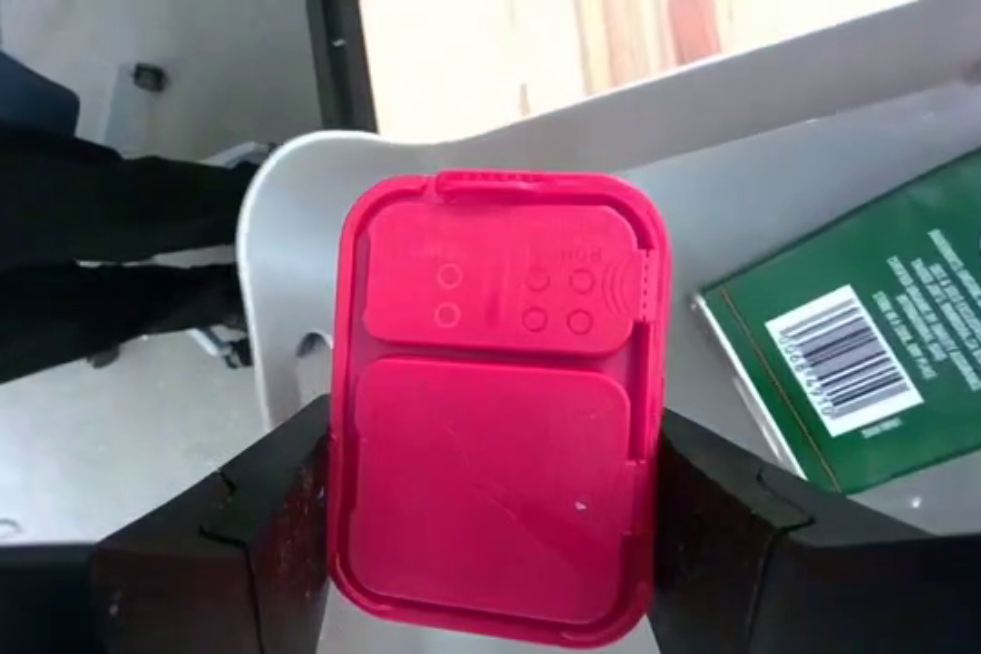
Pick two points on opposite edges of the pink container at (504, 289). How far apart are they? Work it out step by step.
Actual size ≈ 4.7 cm
Edge pixels: (332, 395), (661, 415)
Size in pixels = sqrt((661 - 332)^2 + (415 - 395)^2) = 330 px
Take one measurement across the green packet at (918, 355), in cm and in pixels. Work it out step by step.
Actual size ≈ 5.5 cm
Edge pixels: (849, 215), (966, 451)
Size in pixels = sqrt((966 - 849)^2 + (451 - 215)^2) = 263 px
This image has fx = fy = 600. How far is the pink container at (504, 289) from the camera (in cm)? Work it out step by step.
Depth = focal length * actual size / size in pixels = 600 * 4.7 / 330 = 8.5 cm
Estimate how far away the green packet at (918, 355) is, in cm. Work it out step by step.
Depth = focal length * actual size / size in pixels = 600 * 5.5 / 263 = 12.5 cm
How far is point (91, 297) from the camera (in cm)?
75.7
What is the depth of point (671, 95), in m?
0.13
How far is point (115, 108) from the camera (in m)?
1.26
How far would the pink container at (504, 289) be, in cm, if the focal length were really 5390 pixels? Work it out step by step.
Depth = focal length * actual size / size in pixels = 5390 * 4.7 / 330 = 76.8 cm
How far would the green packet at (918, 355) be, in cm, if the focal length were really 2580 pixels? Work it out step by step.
Depth = focal length * actual size / size in pixels = 2580 * 5.5 / 263 = 54.0 cm
